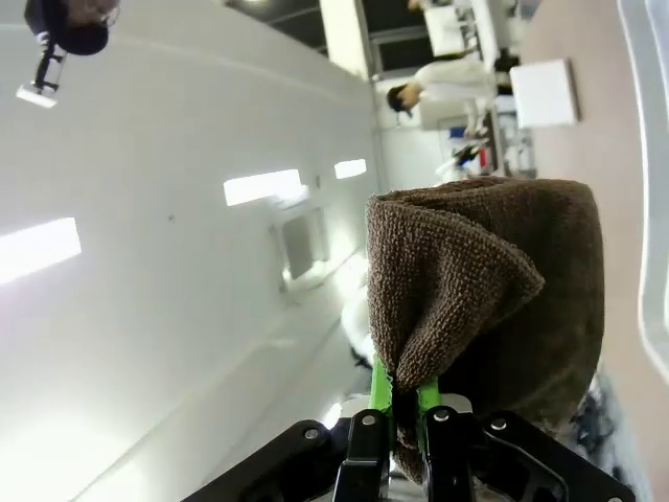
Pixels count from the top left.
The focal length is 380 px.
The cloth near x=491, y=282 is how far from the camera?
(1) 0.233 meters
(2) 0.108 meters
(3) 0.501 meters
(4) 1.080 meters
(2) 0.108 meters
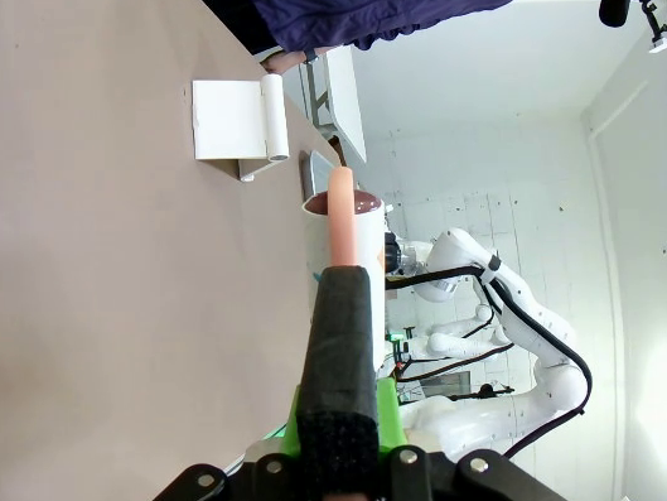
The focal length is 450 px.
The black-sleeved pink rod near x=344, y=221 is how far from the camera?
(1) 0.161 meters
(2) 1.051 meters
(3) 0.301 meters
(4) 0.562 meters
(1) 0.161 meters
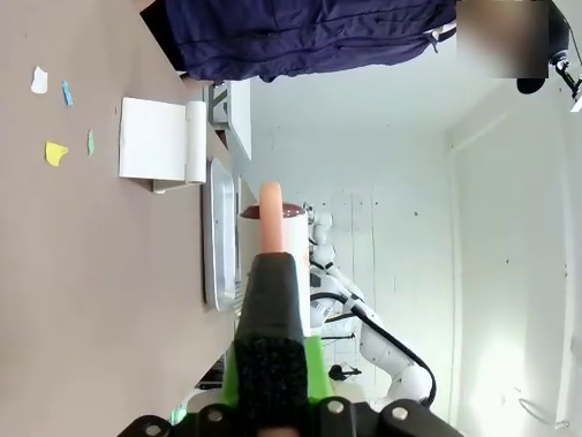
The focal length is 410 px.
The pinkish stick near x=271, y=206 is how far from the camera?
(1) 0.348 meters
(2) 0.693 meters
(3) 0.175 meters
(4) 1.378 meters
(3) 0.175 meters
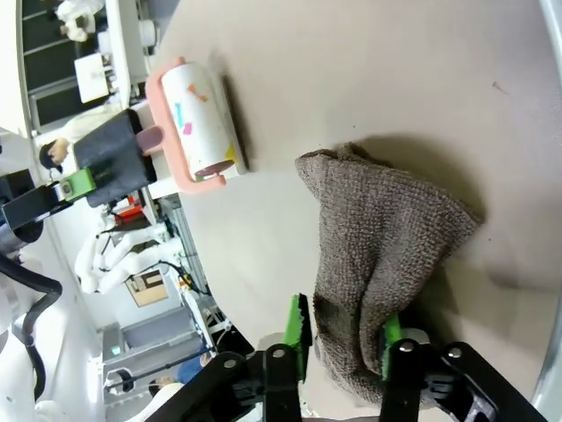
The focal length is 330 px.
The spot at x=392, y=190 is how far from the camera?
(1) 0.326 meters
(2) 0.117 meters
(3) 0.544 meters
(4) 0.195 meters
(2) 0.117 meters
